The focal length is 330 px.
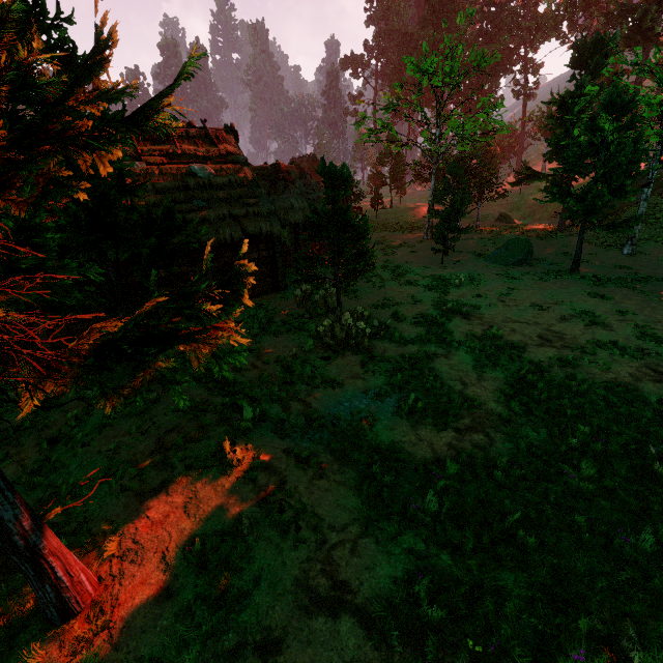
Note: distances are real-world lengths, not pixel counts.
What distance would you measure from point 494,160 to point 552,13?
803 inches

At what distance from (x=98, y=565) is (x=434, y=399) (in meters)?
7.55

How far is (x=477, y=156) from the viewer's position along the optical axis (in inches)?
1042

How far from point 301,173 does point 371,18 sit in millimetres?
57342

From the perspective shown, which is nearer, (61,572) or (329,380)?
(61,572)

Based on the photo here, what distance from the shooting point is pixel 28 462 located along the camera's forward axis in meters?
7.20

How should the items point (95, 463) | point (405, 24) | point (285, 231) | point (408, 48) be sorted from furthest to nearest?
point (405, 24) > point (408, 48) > point (285, 231) > point (95, 463)

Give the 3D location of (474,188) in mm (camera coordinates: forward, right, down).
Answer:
(27250, 11794, -11794)

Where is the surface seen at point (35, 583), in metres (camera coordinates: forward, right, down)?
(3.89, -3.47, 2.96)

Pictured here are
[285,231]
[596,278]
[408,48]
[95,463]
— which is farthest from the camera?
[408,48]

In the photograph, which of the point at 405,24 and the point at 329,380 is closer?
the point at 329,380

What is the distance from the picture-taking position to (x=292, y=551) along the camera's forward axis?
4.70 metres

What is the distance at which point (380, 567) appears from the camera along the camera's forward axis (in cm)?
447

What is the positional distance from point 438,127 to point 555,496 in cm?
2747

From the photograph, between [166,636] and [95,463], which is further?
[95,463]

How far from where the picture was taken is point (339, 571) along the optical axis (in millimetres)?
4449

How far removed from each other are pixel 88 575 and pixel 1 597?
139cm

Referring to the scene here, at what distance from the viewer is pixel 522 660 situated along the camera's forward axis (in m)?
3.49

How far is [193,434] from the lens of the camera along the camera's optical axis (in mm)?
7055

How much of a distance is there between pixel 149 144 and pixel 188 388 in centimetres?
1235

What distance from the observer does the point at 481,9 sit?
4706cm

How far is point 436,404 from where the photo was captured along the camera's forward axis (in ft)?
28.4

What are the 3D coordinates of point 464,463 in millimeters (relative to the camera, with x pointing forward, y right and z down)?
(6926, 2781, 2759)
